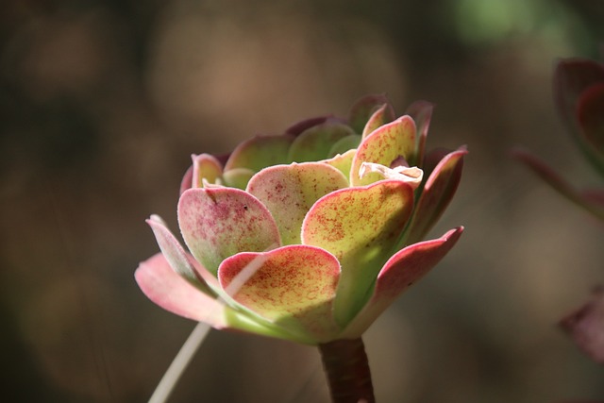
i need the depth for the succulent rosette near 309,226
28.9 cm.

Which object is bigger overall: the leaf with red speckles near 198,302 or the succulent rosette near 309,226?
It's the succulent rosette.

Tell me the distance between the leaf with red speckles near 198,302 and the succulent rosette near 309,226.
Around 5.5 cm, point to point.

